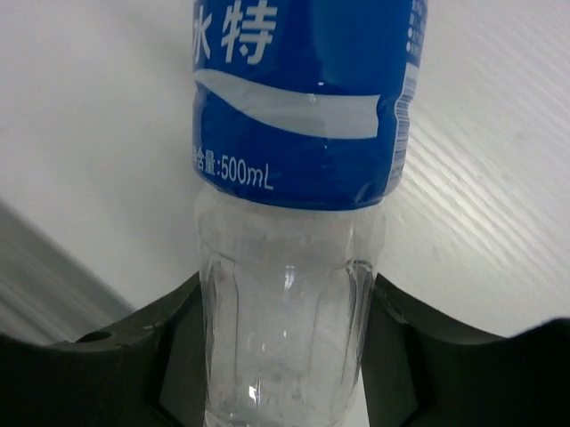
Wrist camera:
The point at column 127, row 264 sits 21.5 centimeters from the camera.
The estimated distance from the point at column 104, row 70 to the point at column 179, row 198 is 8.1 centimeters.
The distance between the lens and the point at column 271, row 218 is 13.4 centimeters.
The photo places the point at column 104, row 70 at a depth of 19.1 centimeters.
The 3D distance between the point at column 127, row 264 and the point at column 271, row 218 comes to 12.6 centimeters.
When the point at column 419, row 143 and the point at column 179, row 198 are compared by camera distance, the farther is the point at column 179, row 198.
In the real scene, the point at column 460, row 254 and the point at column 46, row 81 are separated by 24.8 centimeters, point to point.
